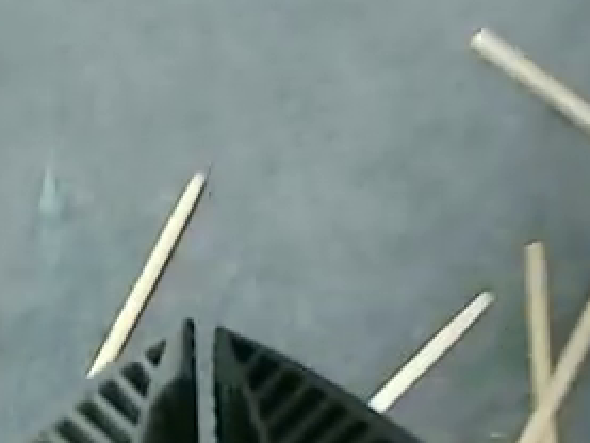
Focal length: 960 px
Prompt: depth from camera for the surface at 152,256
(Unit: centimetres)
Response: I'd say 32.4 centimetres.

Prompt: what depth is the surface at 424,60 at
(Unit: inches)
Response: It's 13.4 inches away.

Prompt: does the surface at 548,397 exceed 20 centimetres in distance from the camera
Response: Yes.

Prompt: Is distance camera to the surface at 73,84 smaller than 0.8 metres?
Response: Yes.

